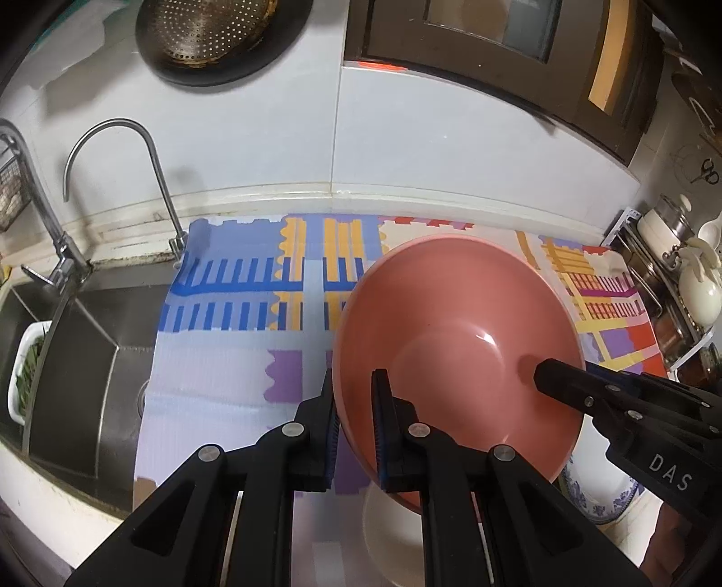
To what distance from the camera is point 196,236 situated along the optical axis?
1.120 ft

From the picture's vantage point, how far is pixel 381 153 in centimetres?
35.8

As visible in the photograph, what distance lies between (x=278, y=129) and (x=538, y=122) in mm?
401

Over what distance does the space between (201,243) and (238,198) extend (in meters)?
0.092

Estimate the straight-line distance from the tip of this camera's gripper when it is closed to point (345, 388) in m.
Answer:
0.030

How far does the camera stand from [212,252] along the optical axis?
1.186ft

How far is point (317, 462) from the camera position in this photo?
0.221ft

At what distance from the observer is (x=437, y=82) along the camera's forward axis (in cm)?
26.8

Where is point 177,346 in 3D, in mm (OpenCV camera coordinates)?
(-211, 46, 273)

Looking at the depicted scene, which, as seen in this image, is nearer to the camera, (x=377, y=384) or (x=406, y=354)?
(x=377, y=384)

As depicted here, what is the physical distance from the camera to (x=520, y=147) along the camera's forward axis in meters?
0.346

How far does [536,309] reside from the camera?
0.434 feet

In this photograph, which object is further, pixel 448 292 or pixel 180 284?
pixel 180 284

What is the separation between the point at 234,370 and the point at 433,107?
414 millimetres

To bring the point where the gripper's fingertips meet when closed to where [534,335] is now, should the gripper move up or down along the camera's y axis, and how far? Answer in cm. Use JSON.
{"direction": "up", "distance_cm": 1.9}

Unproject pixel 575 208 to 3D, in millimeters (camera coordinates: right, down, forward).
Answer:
(485, -219, 449)

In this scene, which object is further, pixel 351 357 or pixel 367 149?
pixel 367 149

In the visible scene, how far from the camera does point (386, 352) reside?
0.135 meters

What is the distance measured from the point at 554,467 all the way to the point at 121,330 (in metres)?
0.467

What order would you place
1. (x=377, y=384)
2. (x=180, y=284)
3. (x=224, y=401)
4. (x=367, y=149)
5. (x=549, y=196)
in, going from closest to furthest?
(x=377, y=384) < (x=224, y=401) < (x=180, y=284) < (x=367, y=149) < (x=549, y=196)

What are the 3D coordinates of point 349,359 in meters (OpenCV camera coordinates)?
(-0.003, 0.021, 0.111)

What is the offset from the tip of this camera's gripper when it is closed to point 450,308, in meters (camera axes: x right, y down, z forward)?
(0.052, -0.034, 0.019)

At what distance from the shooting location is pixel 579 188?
15.90 inches

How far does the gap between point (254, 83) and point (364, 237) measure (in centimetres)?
27.5

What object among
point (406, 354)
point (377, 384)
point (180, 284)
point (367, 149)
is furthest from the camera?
point (367, 149)

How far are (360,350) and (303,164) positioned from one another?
0.339 meters

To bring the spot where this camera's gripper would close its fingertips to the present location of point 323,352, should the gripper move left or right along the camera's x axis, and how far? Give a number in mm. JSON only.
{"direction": "left", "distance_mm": 36}
